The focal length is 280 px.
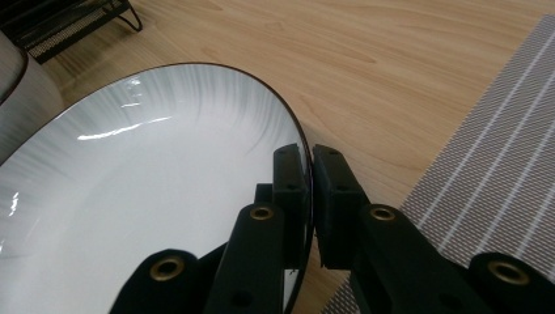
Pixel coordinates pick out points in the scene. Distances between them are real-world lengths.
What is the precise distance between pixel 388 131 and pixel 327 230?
116 mm

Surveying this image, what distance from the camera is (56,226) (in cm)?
17.0

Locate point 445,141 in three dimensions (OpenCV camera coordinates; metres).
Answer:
(0.098, -0.009, 0.164)

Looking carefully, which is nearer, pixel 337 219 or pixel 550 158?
pixel 337 219

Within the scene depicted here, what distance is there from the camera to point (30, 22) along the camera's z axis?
28.5 cm

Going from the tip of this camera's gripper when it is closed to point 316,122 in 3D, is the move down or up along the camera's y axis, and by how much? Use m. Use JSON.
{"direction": "up", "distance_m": 0.032}

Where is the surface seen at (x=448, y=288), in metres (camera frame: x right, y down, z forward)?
(0.030, 0.023, 0.049)

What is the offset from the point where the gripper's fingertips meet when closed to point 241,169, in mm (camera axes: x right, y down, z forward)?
(-29, -2, 47)

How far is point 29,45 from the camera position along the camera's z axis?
25.6cm

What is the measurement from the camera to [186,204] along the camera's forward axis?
163 millimetres

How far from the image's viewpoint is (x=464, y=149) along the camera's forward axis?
0.159 meters

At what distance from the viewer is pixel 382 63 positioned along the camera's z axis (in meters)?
0.208

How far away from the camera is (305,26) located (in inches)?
9.88

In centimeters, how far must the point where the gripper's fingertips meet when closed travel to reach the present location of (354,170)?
6.4

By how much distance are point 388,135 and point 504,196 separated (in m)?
0.065

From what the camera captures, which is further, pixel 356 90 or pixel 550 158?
pixel 356 90

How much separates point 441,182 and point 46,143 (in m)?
0.230

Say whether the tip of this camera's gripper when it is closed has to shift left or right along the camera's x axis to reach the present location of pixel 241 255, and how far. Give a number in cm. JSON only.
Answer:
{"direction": "left", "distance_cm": 1.6}

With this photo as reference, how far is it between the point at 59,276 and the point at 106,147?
7.9 centimetres

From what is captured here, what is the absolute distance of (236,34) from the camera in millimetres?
265

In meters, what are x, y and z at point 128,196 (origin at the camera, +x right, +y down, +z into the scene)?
(-0.091, 0.024, 0.175)

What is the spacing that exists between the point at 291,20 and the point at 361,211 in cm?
23.4

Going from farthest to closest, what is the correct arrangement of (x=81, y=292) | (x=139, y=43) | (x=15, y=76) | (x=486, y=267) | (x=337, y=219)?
(x=139, y=43), (x=15, y=76), (x=81, y=292), (x=337, y=219), (x=486, y=267)

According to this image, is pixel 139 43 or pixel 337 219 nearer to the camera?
pixel 337 219

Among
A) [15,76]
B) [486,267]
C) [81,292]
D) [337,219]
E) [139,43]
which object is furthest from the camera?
[139,43]

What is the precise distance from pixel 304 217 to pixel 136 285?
0.142 feet

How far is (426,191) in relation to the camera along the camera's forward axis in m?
0.150
